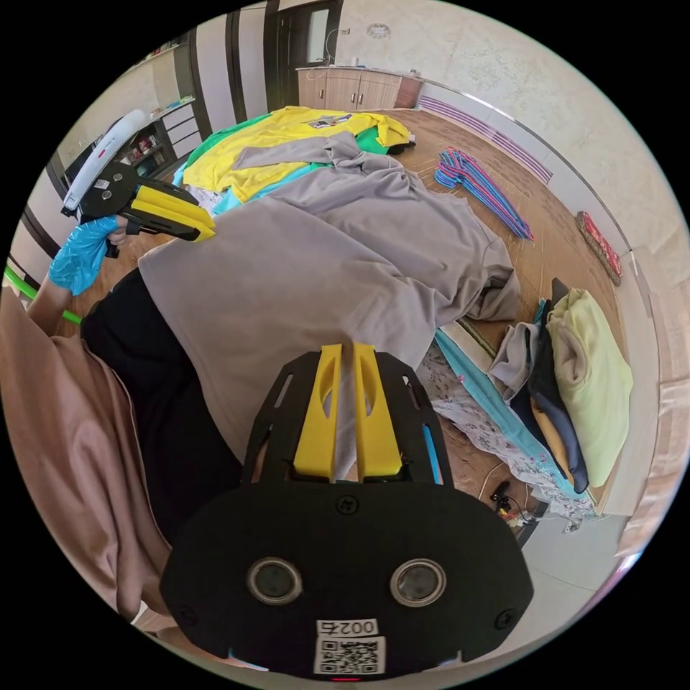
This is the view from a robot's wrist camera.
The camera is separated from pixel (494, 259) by 14.0 inches.
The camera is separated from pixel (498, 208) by 16.6 inches.
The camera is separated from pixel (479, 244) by 14.3 inches.
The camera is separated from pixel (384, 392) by 3.4 inches.
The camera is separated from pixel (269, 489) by 1.8 inches.
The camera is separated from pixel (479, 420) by 17.1 inches.
